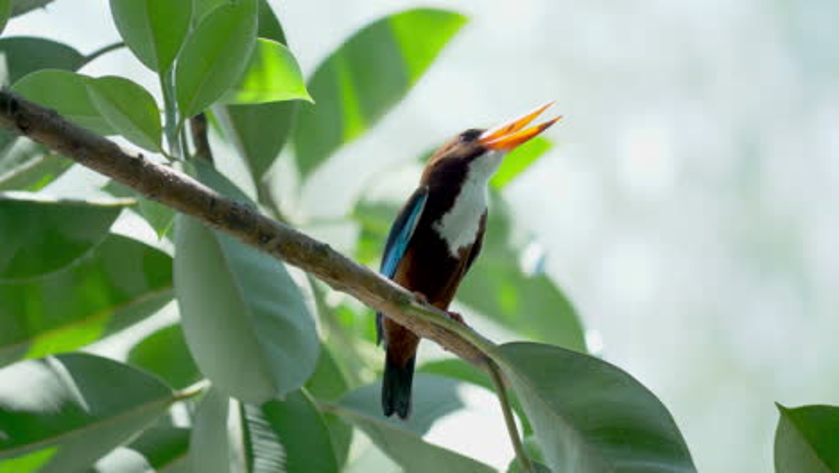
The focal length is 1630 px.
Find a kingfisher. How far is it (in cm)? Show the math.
Position in the image: (441, 239)
Edge pixels: (384, 414), (549, 103)
Span in the image = sqrt((549 - 384)**2 + (414 - 103)**2) = 352 px
Actual span ~ 27.9 cm
Depth = focal length * actual span / span in the image = 1630 * 27.9 / 352 = 129.2 cm
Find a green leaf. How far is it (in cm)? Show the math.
Position in the image: (241, 310)
Edge pixels: (198, 163), (282, 395)
Span in the image = sqrt((282 - 198)**2 + (395 - 163)**2) = 247 px
Actual span ~ 14.6 cm
Depth = focal length * actual span / span in the image = 1630 * 14.6 / 247 = 96.3 cm
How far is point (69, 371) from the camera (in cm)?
100.9
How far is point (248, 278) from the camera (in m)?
0.981
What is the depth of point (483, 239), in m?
1.269
